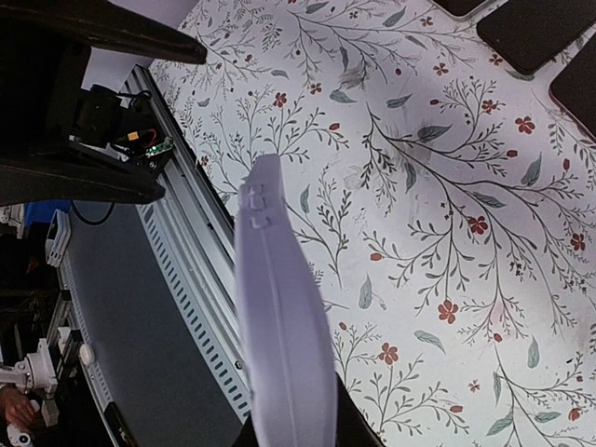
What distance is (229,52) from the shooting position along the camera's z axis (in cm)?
40.4

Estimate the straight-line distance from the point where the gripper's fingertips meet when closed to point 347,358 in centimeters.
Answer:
19.5

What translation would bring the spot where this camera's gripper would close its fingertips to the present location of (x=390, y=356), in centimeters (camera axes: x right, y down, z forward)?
(7.7, 6.3, 15.7)

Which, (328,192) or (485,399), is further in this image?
(328,192)

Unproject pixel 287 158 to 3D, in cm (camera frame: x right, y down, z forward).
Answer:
(-1.3, -6.6, 32.9)

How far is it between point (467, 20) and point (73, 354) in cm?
94.4

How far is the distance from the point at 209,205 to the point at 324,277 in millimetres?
177

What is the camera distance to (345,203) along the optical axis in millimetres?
289

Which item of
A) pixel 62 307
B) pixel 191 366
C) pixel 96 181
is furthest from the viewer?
pixel 62 307

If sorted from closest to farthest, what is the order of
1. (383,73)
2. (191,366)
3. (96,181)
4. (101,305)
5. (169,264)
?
(96,181) → (383,73) → (191,366) → (169,264) → (101,305)

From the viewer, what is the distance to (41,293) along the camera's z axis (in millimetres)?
2501

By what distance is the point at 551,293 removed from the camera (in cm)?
18.8

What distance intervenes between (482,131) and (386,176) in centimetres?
9.5

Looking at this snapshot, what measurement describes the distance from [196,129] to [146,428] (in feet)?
1.628

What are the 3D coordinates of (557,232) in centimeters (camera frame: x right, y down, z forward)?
(20.1, 0.8, 19.1)

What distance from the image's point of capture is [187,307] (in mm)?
382

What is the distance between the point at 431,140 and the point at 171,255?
1.142 feet

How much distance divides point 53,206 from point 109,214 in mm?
273

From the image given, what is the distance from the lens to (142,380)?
43.0 centimetres

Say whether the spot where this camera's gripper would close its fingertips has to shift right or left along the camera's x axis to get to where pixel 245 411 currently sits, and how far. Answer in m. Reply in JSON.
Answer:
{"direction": "left", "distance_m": 0.064}

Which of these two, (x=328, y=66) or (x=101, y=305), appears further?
(x=101, y=305)

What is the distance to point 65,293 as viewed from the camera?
61.6 centimetres

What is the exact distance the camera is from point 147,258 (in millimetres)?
440

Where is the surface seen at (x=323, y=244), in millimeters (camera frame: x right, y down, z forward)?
(23, 21, 296)

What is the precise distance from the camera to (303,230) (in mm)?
309

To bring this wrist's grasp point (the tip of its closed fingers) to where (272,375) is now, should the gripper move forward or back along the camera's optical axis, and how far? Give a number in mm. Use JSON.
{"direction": "back", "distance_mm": 38}

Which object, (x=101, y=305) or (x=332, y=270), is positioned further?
(x=101, y=305)
